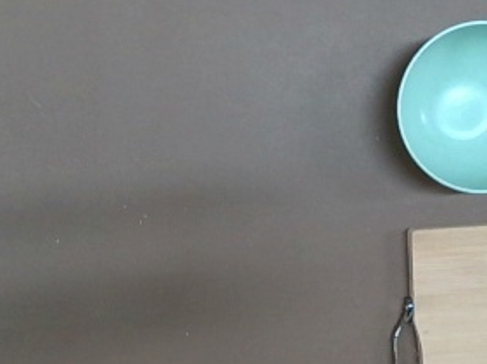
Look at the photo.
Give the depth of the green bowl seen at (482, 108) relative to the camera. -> 54.6 centimetres
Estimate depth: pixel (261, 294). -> 57.7 centimetres
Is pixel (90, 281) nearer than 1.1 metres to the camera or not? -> yep
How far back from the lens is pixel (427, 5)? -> 55.1 centimetres
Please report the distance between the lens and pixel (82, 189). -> 57.3 centimetres
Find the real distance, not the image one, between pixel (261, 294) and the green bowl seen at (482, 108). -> 24.4 centimetres
